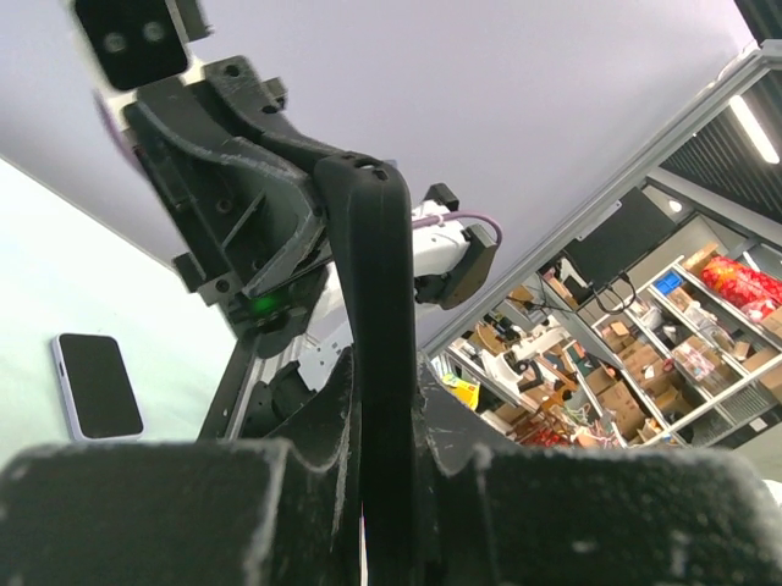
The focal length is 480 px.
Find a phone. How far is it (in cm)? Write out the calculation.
Pixel: (102, 408)
Edges: (63, 393), (128, 379)
Apparent size = sqrt((128 - 63)^2 + (393 - 379)^2) = 66 px
Real size: about 7.4 cm
Distance from the camera = focal length * real size / apparent size = 480 * 7.4 / 66 = 53.8 cm
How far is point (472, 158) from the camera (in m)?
0.848
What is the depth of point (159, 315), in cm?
73.0
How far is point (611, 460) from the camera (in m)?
0.033
